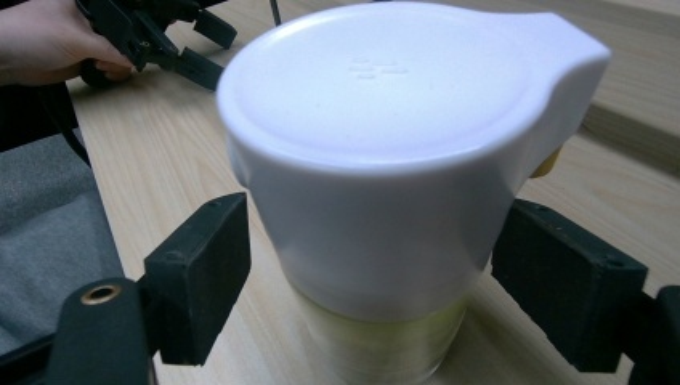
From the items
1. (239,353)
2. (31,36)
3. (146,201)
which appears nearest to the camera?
(239,353)

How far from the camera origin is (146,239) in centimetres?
18.7

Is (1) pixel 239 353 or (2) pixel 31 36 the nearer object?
(1) pixel 239 353

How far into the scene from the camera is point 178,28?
0.40m

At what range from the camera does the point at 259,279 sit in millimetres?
169

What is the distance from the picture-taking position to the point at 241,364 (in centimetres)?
14.1

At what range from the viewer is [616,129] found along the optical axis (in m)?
0.21

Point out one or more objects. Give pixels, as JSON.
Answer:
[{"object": "white lid", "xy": [385, 185]}]

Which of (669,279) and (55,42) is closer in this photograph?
(669,279)

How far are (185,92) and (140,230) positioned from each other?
0.15 metres

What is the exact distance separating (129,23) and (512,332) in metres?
0.31

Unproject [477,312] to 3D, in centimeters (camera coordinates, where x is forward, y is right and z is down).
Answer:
(15.1, 6.0, 5.2)

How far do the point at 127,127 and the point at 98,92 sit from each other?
0.08 metres

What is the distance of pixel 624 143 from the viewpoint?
0.21 metres

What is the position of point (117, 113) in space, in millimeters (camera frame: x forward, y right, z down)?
(281, -180, -64)

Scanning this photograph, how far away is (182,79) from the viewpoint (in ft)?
1.02

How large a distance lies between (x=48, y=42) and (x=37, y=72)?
3.3 centimetres

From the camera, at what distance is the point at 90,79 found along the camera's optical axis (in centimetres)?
30.8
